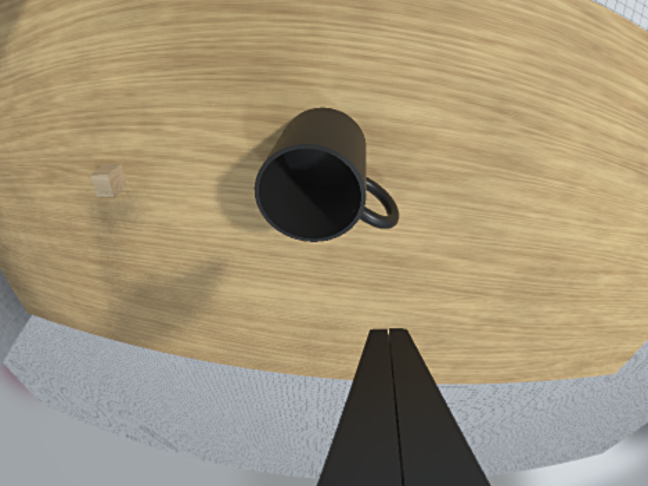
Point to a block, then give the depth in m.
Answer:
(108,179), 0.295 m

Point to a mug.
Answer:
(320, 180)

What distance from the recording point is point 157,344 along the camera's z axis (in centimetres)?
51.0

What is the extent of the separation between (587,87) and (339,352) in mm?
431

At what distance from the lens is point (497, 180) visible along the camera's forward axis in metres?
0.28

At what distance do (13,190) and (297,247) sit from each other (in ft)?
1.38

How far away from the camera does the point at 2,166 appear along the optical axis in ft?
1.07

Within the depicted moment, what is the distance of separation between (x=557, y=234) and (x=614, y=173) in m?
0.09

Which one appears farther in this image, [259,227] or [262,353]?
[262,353]

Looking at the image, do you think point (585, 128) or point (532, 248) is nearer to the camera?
point (585, 128)

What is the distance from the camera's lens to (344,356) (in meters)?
0.47

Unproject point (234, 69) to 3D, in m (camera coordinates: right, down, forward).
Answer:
(-0.075, -0.138, 0.250)

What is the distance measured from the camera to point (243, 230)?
13.71 inches

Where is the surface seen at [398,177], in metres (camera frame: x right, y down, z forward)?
(0.064, -0.057, 0.295)

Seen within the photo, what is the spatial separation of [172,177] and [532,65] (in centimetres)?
33.9

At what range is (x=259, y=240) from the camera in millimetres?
354

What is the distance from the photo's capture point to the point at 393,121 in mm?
263

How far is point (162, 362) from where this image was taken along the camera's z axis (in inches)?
83.30
